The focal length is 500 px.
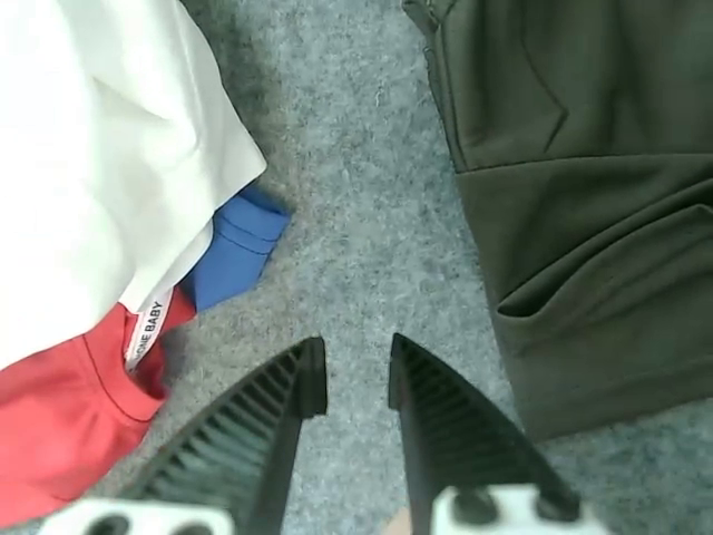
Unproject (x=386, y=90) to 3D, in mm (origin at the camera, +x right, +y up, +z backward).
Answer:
(12, 67, -191)

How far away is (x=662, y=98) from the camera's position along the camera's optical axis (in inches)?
7.15

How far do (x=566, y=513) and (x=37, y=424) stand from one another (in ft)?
0.66

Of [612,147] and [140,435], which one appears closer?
[612,147]

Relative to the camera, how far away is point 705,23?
0.577ft

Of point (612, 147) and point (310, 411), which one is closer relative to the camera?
point (310, 411)

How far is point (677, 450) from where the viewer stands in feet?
0.67

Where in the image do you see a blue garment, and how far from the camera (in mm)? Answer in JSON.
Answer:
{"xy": [240, 252], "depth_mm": 196}

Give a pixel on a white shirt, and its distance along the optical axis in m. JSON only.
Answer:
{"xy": [90, 145], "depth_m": 0.137}

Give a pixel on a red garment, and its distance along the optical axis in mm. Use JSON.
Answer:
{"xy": [57, 435], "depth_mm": 198}

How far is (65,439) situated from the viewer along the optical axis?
7.78 inches

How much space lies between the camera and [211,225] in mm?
188

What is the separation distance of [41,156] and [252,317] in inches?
4.00

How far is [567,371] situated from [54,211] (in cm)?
18.5

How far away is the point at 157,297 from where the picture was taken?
18.1 centimetres

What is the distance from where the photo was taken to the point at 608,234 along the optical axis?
18.9 centimetres

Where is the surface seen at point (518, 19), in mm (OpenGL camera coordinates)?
(59, 89, -180)

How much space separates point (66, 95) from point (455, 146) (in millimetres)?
128

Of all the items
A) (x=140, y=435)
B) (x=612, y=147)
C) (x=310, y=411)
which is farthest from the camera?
(x=140, y=435)

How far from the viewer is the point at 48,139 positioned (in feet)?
0.44
